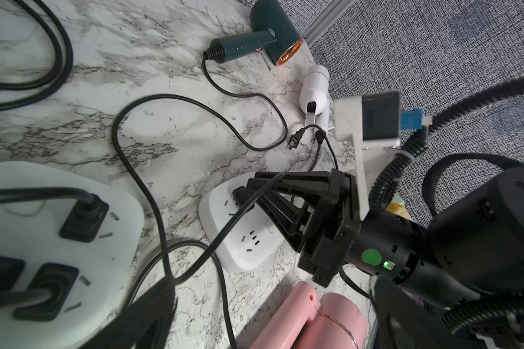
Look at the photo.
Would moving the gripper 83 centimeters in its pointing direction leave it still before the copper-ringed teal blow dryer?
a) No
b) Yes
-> a
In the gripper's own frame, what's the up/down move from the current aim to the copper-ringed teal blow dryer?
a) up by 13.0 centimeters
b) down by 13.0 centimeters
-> a
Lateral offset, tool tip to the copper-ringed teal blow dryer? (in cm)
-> Right by 1.1 centimeters.
